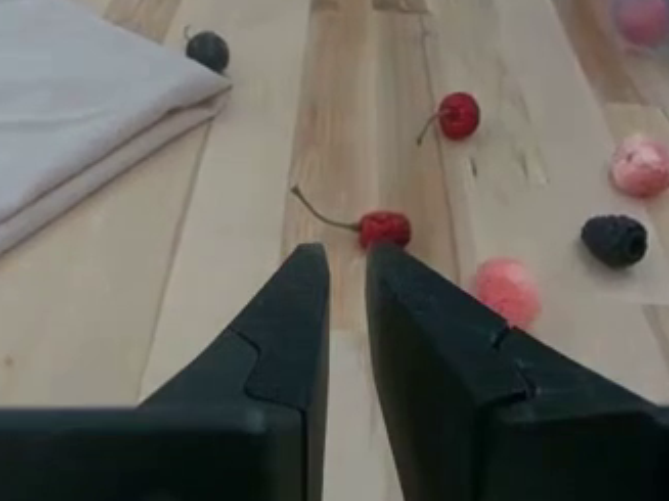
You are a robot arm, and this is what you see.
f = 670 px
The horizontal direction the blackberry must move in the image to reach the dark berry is left.
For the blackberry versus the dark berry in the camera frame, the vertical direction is down.
